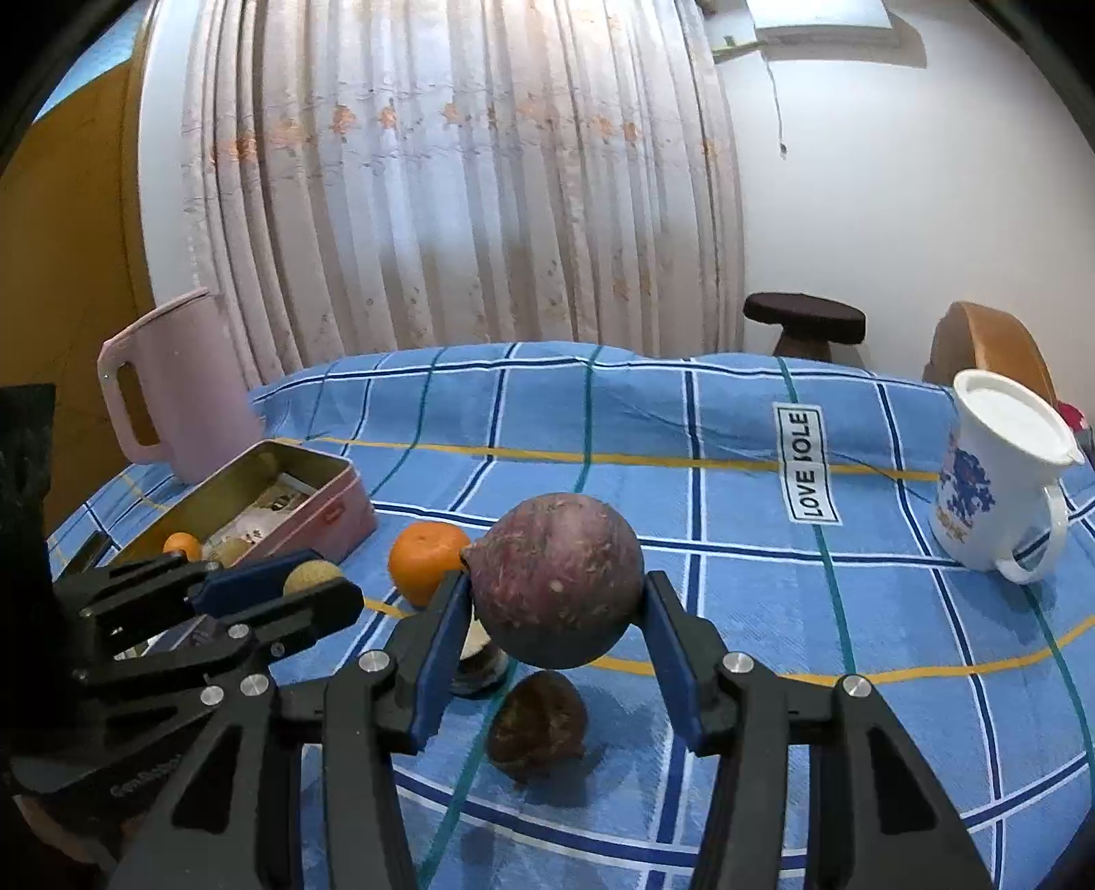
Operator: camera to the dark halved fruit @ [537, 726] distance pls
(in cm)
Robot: 12 cm.
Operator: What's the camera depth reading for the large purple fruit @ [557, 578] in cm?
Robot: 10 cm.
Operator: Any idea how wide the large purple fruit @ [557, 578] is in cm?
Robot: 5 cm.
